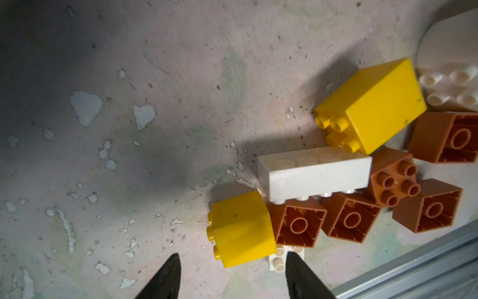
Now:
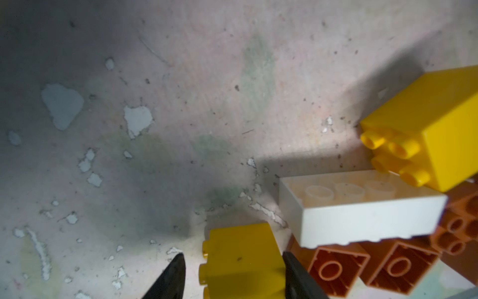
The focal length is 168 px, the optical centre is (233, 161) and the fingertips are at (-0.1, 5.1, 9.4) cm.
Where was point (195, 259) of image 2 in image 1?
[193, 228]
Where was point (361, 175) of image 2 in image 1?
[319, 150]
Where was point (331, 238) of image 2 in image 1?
[293, 194]
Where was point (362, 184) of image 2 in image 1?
[318, 156]
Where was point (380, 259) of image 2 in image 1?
[336, 214]
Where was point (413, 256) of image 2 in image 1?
[362, 210]
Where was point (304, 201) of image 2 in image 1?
[272, 168]
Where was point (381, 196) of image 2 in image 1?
[328, 161]
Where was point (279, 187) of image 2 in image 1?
[257, 163]
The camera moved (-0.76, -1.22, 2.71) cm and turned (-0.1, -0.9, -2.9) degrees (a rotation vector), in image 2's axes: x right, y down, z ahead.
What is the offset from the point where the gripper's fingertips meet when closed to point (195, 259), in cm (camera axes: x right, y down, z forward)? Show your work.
In image 1: (193, 228)
Lens distortion: small
Corrected for the turn = (193, 228) rotated by (0.1, 0.9, 2.9) degrees = (192, 225)
Disparity in y = 225 − 259 = -34 px
Pixels from centre = 225 − 161 = 64 px
Depth = (focal length × move down − pixels from centre × move ahead) / disparity = (168 × (-1.22) − 64 × 2.71) / (-34) = (-204.96 − 173.44) / (-34) = -378.4 / (-34) = 11.1 cm
Right of the camera ≈ -2.5 cm
Down from the camera ≈ 6.0 cm
Offset = (right, down, depth) − fingertips = (-2.5, 6.0, 11.1) − (-0.1, 5.1, 9.4) = (-2.4, 0.9, 1.7) cm
Between the fingers? maybe
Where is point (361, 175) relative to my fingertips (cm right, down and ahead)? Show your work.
In image 1: (319, 150)
Lens distortion: small
Corrected for the turn = (319, 150) rotated by (0.1, 0.9, 2.9) degrees = (323, 154)
Disparity in x = 323 − 361 = -38 px
Pixels from centre = 323 − 233 = 90 px
Depth = (focal length × move right − pixels from centre × move ahead) / disparity = (168 × (-0.76) − 90 × 2.71) / (-38) = (-127.68 − 243.9) / (-38) = -371.58 / (-38) = 9.8 cm
Right of the camera = (x − centre x) × depth / focal length = (361 − 233) × 9.8 / 168 = 7.5 cm
Down from the camera = (y − centre y) × depth / focal length = (175 − 161) × 9.8 / 168 = 0.8 cm
Offset = (right, down, depth) − fingertips = (7.5, 0.8, 9.8) − (-0.1, 5.1, 9.4) = (7.6, -4.3, 0.4) cm
Between the fingers? no
